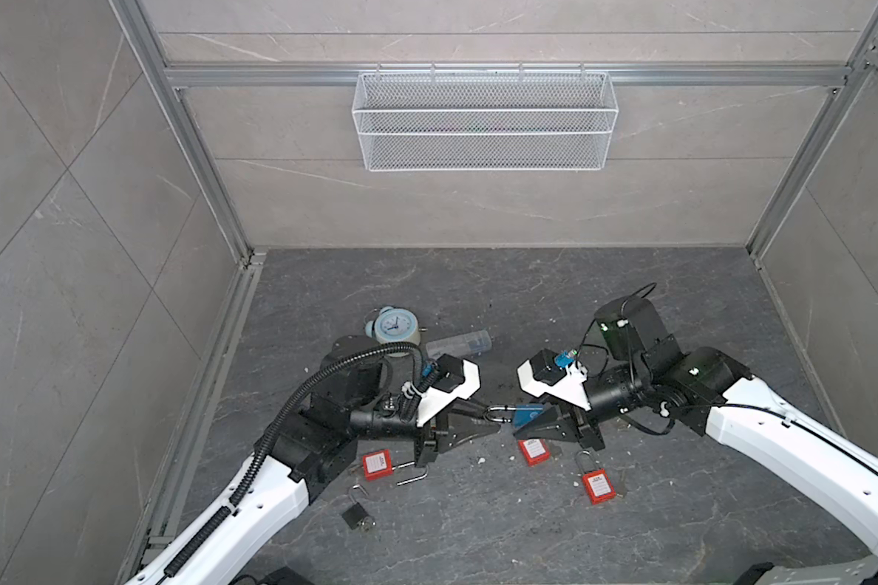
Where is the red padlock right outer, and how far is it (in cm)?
(599, 487), 87.1 cm
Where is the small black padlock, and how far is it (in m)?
(357, 517), 0.852 m
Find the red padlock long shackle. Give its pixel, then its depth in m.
(376, 465), 0.892 m
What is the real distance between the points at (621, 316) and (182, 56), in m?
0.852
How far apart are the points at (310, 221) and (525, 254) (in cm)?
49.0
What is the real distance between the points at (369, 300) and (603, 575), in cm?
67.2
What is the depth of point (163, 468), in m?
0.962
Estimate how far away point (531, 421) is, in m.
0.665
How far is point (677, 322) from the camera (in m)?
1.108
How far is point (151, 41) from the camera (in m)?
0.881
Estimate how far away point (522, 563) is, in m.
0.815
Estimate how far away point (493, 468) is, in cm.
90.6
